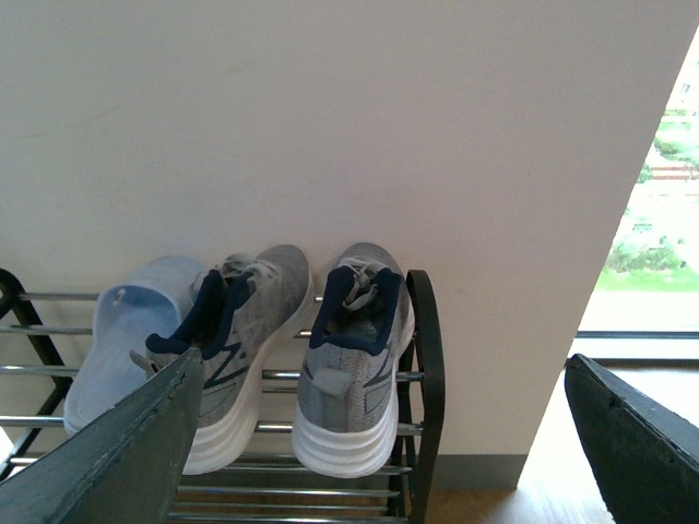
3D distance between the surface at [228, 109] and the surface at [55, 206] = 247 millimetres
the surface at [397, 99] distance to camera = 428 millimetres
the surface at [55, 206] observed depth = 504 millimetres
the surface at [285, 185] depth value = 480 millimetres
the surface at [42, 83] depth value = 432 millimetres
